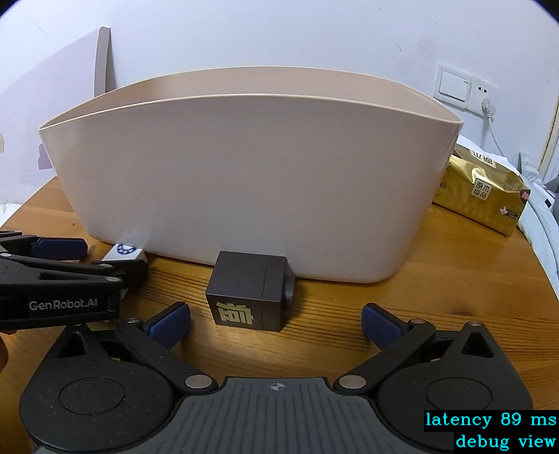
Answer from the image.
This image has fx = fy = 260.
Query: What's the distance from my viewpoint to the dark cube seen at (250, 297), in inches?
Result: Close to 5.1 inches.
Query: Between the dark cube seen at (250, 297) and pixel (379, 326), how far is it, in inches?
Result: I get 2.5 inches.
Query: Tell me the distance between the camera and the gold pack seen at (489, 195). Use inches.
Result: Maybe 8.0 inches.
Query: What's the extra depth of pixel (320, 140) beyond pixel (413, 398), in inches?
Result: Depth difference is 1.9 inches.
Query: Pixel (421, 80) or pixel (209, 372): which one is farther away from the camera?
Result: It would be pixel (421, 80).
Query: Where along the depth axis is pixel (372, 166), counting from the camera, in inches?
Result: Estimated at 4.0 inches.
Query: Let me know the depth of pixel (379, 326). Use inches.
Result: It's roughly 4.2 inches from the lens.
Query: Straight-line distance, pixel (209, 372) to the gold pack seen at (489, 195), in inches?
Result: Just about 11.7 inches.
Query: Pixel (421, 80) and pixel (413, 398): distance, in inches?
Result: It comes to 23.4 inches.
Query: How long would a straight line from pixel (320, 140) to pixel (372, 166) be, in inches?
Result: About 1.0 inches, straight-line.
